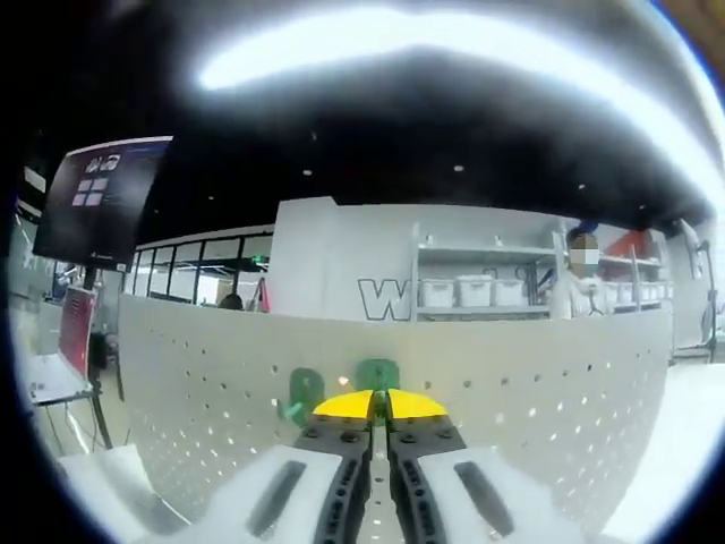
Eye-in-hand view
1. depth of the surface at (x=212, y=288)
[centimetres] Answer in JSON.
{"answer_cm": 368.8}
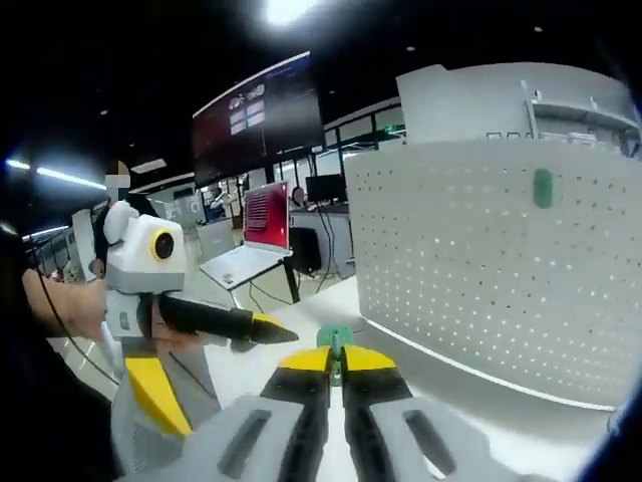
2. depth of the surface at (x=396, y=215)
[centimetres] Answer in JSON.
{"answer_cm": 33.9}
